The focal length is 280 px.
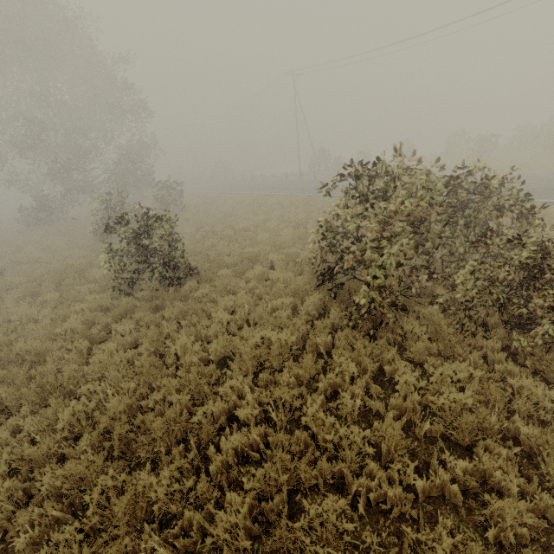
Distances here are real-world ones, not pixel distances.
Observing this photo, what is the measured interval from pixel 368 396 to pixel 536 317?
3653 mm

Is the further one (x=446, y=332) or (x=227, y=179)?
(x=227, y=179)

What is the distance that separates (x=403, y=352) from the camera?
18.2 ft

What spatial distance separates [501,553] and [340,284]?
4749mm

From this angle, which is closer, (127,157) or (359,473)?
(359,473)

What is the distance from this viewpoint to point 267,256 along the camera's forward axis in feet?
35.5

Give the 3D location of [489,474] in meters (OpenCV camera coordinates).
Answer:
(2.57, 2.39, 3.35)

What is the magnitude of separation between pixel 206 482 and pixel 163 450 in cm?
89

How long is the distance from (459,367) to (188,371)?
5083mm

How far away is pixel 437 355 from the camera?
532cm

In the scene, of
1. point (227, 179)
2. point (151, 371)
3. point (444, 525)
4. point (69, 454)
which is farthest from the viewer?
point (227, 179)

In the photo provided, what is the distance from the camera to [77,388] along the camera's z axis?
582 centimetres

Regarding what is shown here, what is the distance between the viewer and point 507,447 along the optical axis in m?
3.75

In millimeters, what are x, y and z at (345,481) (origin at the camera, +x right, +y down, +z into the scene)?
(879, 2614, 3537)

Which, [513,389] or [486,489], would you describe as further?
[513,389]

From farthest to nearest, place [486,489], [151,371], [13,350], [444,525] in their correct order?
[13,350], [151,371], [486,489], [444,525]

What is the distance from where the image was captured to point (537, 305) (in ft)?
15.3

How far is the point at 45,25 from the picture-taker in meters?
21.1

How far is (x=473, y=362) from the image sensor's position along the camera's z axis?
495 centimetres

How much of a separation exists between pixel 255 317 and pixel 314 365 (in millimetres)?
2086

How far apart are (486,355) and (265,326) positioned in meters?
4.39

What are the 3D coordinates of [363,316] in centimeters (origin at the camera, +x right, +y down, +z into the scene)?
(193, 88, 620)
